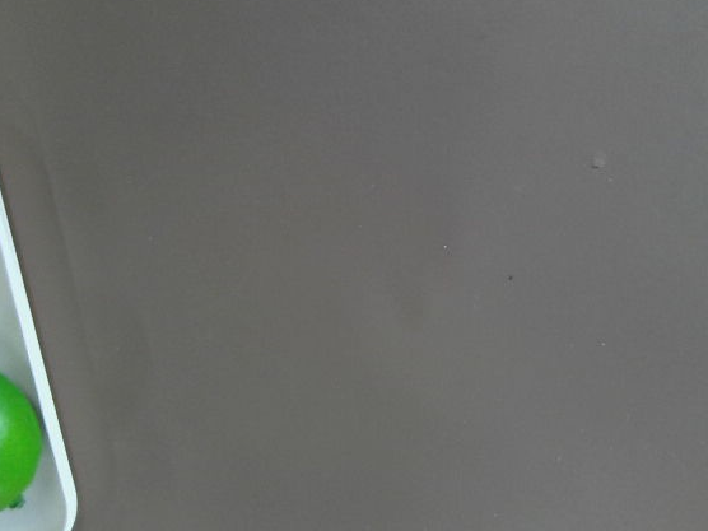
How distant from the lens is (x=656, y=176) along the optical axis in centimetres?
25.0

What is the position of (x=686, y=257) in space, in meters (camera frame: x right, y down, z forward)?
(0.145, -0.003, 0.254)

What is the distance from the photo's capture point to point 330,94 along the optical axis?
25.2 centimetres

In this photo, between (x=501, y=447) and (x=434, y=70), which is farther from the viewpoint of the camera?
(x=501, y=447)

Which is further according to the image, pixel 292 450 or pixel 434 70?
pixel 292 450

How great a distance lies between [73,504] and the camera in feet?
0.90

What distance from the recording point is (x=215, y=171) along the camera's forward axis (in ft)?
0.85

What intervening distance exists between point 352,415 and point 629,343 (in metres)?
0.13

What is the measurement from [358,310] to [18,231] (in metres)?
0.16

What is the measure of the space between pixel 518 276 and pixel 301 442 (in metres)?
0.12

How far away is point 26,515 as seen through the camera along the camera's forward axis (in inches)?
11.13

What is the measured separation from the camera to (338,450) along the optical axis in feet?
0.90

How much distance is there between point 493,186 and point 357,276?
0.233ft

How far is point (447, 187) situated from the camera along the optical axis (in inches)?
10.02

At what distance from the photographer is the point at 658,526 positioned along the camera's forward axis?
0.27 meters

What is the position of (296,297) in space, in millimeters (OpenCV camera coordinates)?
(-26, 14, 264)

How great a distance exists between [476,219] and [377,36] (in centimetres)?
8.8

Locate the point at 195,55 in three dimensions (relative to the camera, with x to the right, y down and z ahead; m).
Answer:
(-0.067, -0.089, 0.252)

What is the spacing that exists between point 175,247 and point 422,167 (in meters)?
0.12

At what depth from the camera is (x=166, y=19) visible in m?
0.25

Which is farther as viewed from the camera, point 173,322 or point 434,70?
point 173,322
